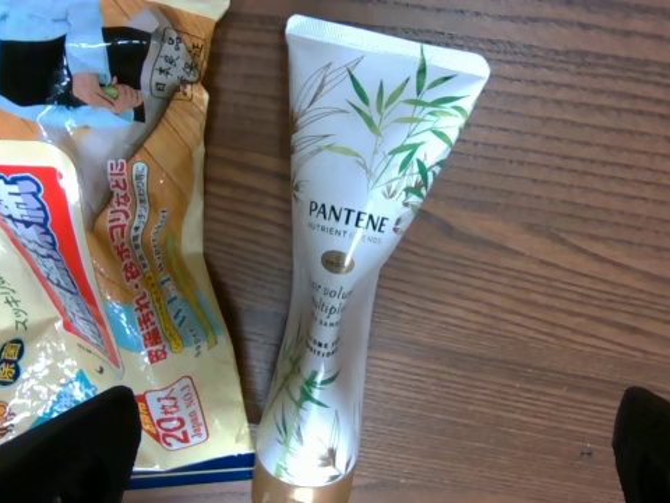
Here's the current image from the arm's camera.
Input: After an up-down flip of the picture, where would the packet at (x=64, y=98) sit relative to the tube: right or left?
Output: Left
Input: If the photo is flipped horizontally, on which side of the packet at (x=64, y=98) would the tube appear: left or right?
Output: Left
